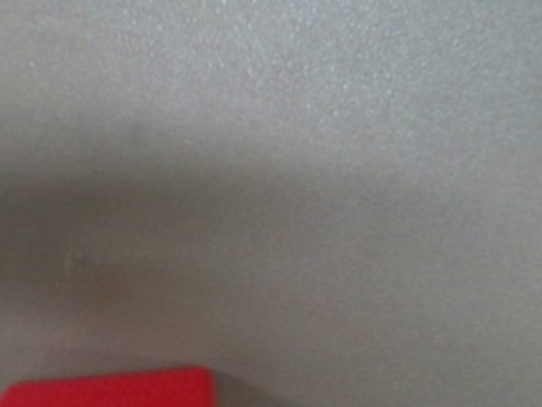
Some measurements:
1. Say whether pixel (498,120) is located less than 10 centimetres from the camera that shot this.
No
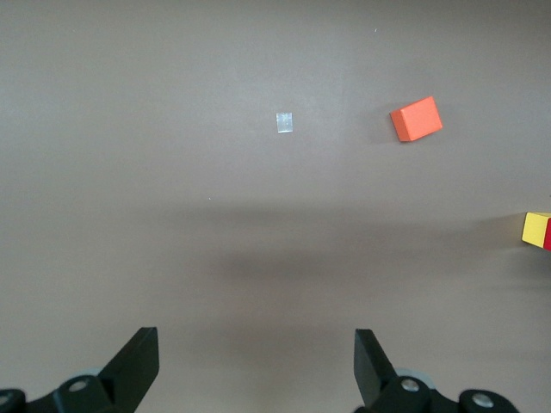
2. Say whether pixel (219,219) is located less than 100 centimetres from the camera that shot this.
Yes
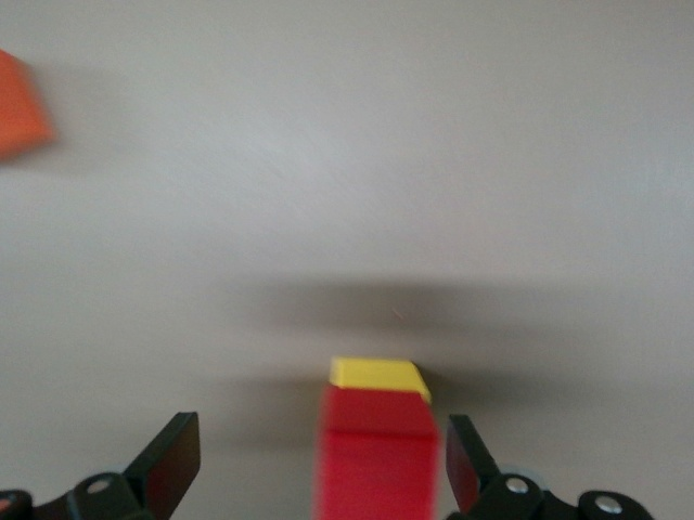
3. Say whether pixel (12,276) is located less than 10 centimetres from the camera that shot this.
No
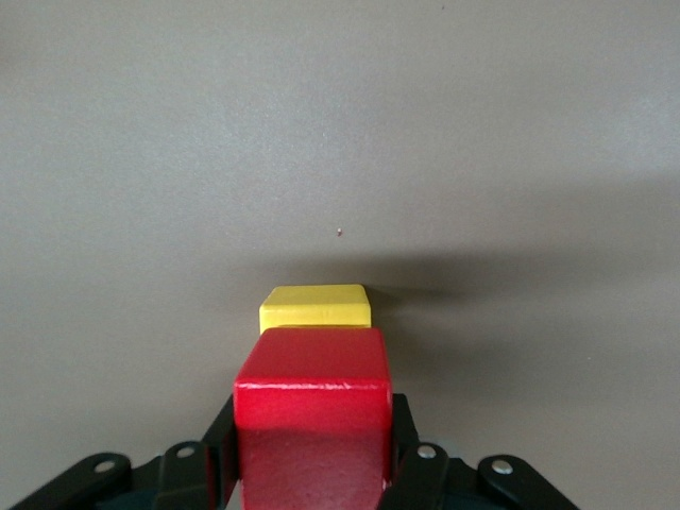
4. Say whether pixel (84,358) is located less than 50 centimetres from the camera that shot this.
Yes
